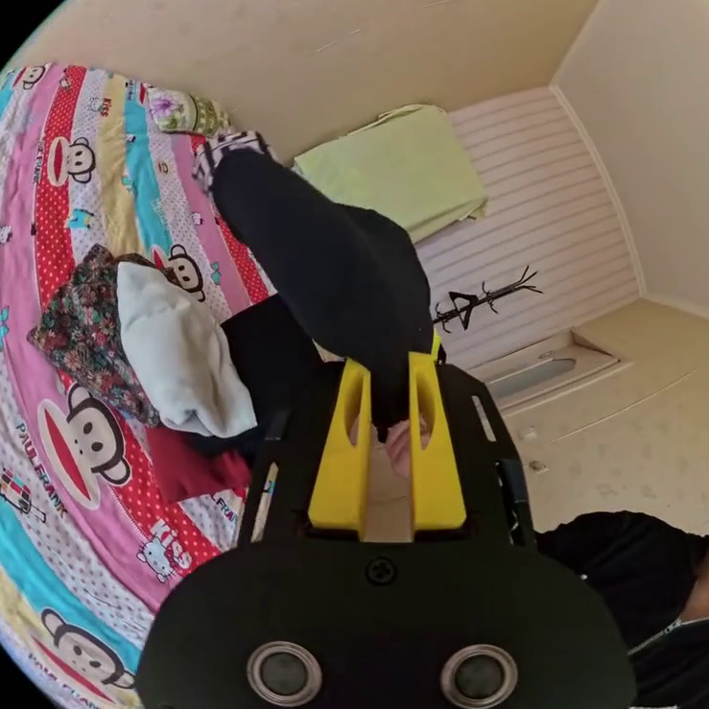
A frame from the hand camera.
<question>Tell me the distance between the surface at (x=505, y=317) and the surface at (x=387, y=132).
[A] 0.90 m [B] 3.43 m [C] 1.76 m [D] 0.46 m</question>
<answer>[C] 1.76 m</answer>
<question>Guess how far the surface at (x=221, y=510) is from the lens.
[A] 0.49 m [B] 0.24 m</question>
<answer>[A] 0.49 m</answer>
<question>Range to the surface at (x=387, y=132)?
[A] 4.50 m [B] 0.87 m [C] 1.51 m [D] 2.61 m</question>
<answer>[C] 1.51 m</answer>
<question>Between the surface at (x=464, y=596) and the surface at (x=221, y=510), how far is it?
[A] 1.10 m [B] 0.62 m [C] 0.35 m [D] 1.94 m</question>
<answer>[B] 0.62 m</answer>
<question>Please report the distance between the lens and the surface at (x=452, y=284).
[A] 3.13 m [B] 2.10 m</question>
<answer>[B] 2.10 m</answer>
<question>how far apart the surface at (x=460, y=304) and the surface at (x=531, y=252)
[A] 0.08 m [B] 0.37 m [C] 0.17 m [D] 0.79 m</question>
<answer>[D] 0.79 m</answer>
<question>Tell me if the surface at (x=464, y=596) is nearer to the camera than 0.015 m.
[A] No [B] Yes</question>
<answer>[A] No</answer>
